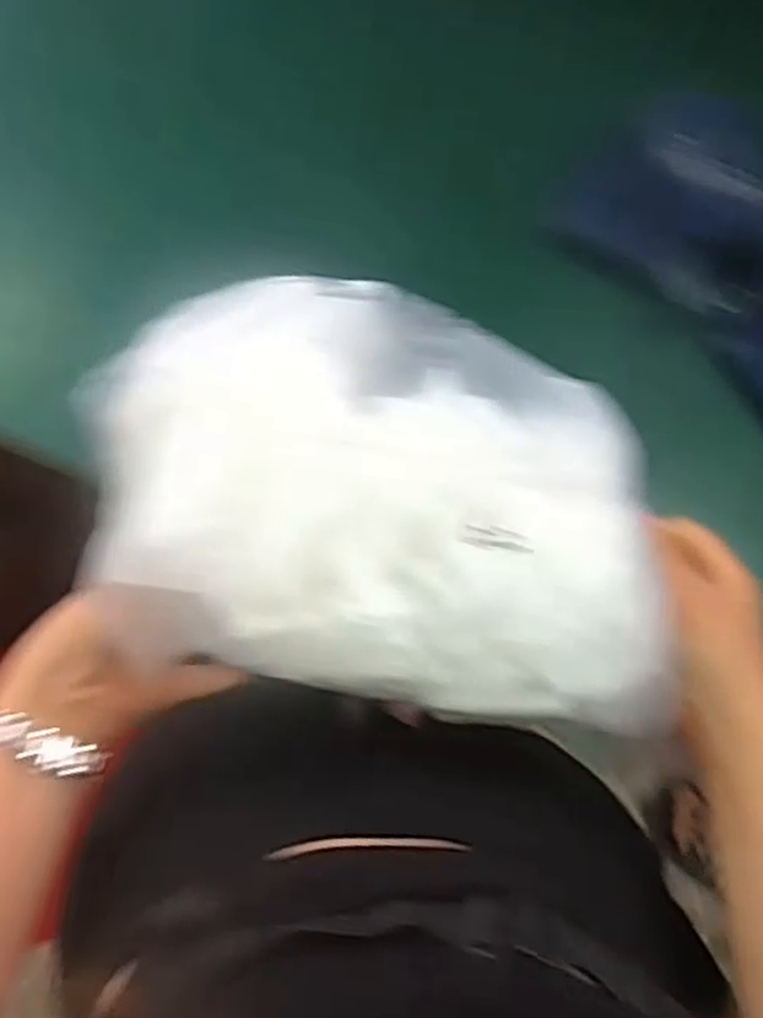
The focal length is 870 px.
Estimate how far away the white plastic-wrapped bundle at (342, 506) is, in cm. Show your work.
Edge pixels: (82, 572), (660, 572)
True span ≈ 27.9 cm
Span in pixels = 660 − 82 = 578 px
Distance = focal length × true span / span in pixels = 870 × 27.9 / 578 = 42.0 cm
